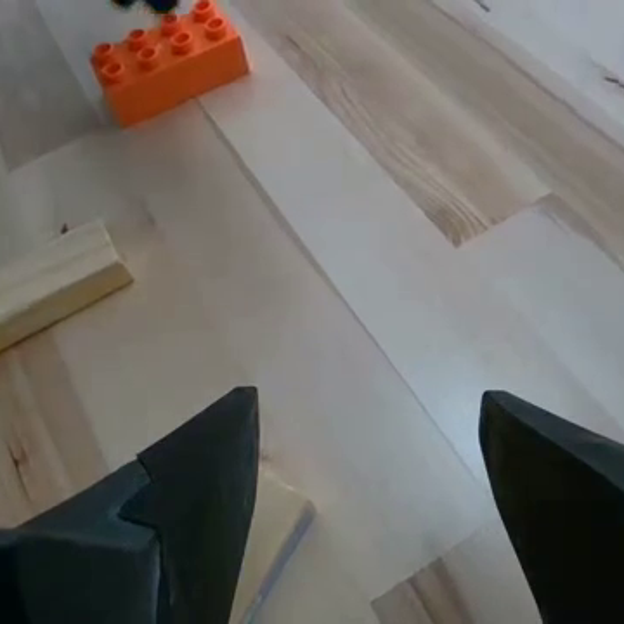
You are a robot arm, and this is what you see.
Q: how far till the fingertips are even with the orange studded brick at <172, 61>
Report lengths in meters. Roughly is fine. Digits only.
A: 0.17
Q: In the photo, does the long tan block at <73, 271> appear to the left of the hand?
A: yep
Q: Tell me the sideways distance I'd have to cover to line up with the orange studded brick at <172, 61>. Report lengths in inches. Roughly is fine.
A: left: 3
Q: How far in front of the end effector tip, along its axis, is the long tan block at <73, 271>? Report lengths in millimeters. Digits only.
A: 94
